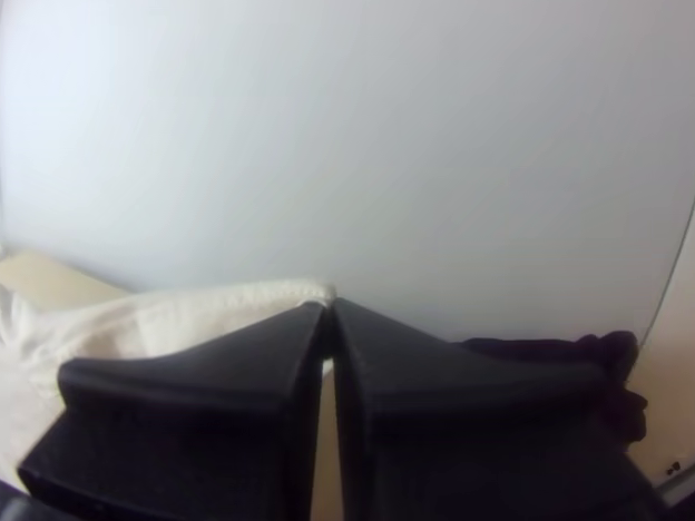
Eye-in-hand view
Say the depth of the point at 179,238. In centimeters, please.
Its depth is about 76.8 cm.
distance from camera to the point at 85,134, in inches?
Roughly 28.5 in.
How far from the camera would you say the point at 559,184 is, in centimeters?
Somewhere near 58.3 cm.
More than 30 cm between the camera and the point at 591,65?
yes
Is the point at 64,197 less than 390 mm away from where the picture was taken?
no
